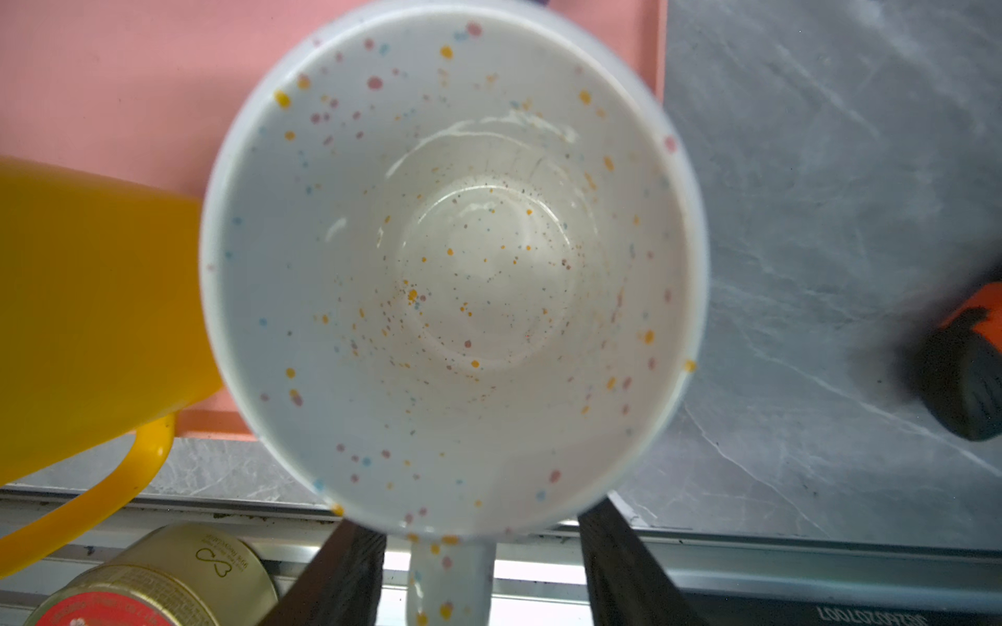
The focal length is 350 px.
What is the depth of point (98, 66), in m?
0.160
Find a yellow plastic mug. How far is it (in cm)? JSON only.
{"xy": [106, 344], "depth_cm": 8.7}
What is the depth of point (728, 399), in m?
0.153
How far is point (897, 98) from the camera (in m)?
0.138
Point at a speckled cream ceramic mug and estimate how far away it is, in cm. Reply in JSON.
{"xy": [454, 229], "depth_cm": 14.2}
